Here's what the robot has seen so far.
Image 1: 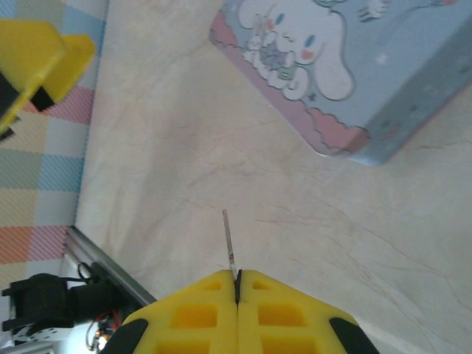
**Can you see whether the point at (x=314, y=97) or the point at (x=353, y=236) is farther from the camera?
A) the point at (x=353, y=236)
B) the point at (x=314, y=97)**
A

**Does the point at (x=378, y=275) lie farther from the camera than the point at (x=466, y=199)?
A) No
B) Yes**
B

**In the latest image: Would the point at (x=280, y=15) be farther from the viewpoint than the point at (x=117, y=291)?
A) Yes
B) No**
B

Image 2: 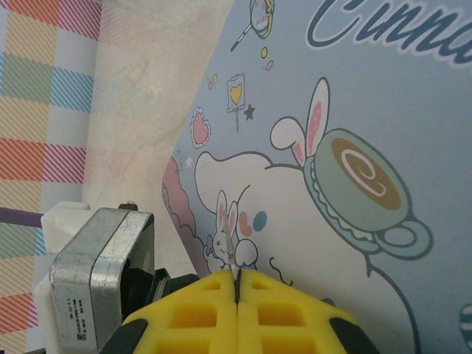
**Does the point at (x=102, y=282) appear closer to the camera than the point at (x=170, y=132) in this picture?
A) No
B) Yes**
B

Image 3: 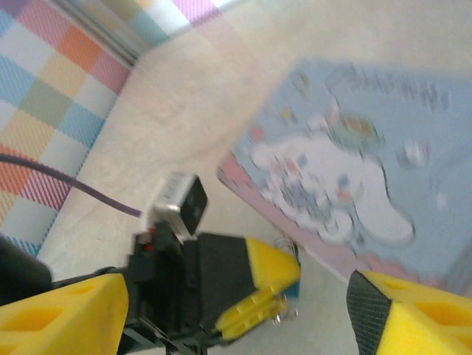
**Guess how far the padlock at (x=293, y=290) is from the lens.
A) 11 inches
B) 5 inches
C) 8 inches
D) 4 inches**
C

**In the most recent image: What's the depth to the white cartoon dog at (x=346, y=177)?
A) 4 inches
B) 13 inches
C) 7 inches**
C

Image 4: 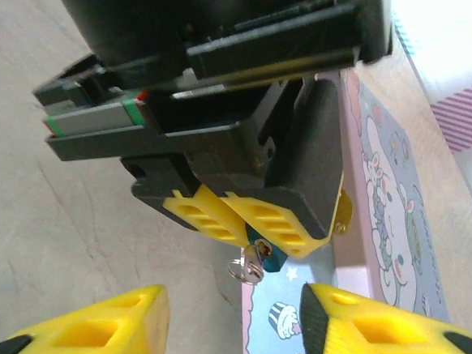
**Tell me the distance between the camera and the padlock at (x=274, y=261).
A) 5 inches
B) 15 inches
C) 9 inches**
A

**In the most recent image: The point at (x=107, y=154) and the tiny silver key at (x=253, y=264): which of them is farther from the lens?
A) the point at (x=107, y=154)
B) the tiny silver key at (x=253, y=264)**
B

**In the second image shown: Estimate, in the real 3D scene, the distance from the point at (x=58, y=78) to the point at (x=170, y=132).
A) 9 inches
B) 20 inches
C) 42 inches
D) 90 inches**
B

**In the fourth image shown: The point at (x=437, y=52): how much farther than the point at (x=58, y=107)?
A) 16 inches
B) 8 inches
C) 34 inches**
A

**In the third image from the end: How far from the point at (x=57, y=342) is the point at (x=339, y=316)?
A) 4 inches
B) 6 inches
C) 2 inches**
A

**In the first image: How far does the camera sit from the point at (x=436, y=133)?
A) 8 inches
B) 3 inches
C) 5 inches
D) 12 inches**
A

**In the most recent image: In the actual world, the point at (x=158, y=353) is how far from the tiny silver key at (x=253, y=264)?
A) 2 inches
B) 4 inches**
A

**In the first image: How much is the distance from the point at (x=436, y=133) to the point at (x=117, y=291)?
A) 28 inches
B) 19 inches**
B

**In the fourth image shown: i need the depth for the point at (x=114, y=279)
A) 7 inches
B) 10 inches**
A

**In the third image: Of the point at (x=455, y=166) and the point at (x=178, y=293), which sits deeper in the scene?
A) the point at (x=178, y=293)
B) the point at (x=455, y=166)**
A

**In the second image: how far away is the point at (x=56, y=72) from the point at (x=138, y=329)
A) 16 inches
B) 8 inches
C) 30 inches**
C

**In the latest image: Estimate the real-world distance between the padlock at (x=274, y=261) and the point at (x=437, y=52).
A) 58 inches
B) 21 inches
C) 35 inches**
B

